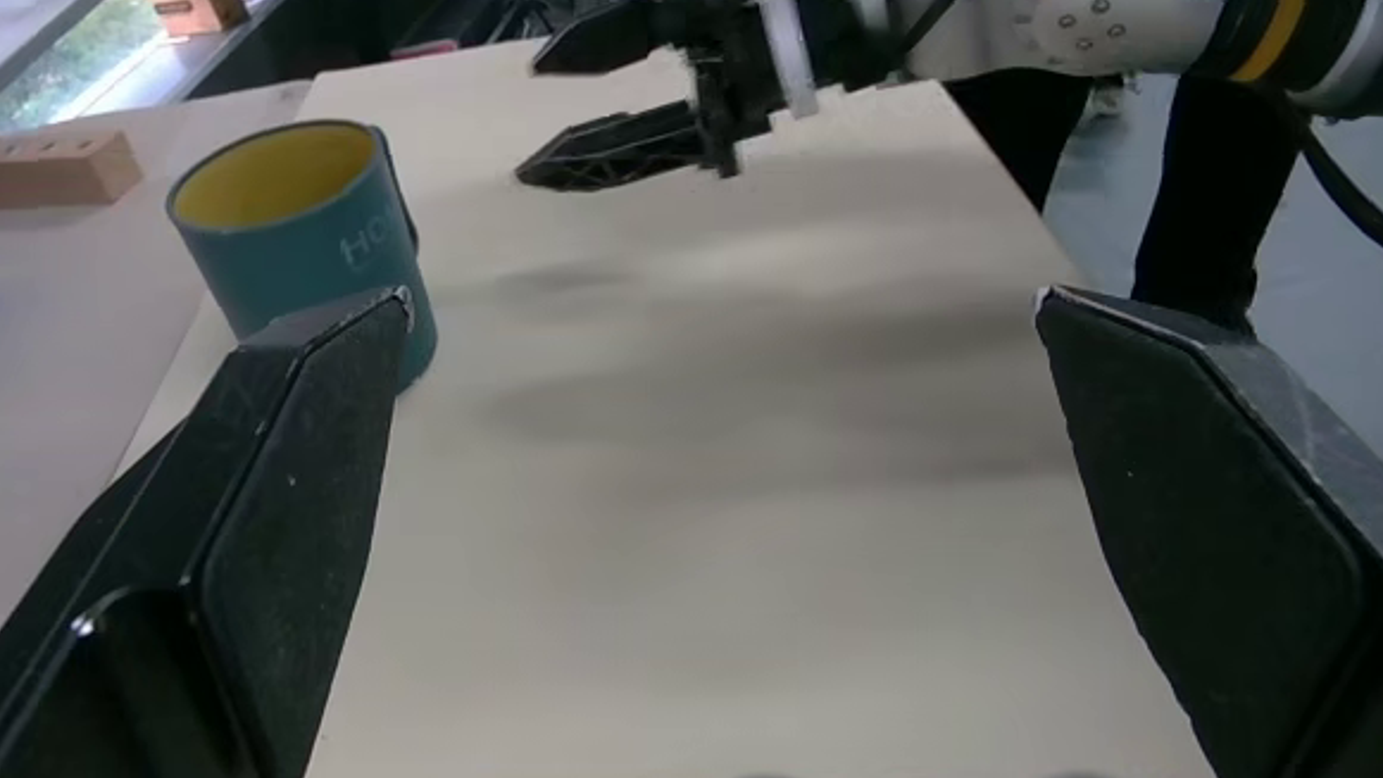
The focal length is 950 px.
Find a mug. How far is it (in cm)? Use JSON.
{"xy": [291, 220], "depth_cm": 32.2}
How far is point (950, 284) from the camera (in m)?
0.383
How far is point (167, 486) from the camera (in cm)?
6.5
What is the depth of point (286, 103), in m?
0.661
